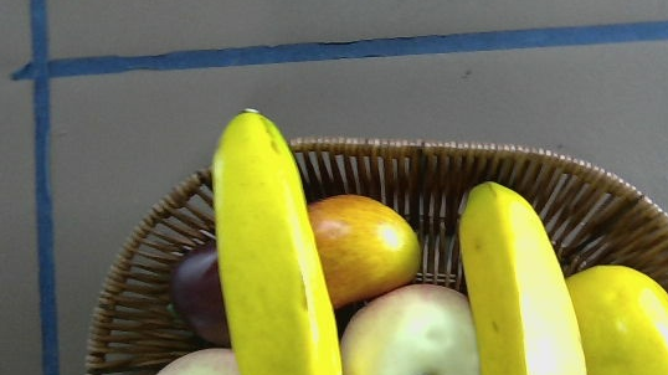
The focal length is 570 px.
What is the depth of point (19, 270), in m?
0.332
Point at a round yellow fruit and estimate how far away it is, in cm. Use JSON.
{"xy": [647, 361], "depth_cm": 23.6}
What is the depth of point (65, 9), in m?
0.327
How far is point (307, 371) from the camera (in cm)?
21.9
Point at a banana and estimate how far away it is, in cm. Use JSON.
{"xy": [279, 312], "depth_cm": 22.3}
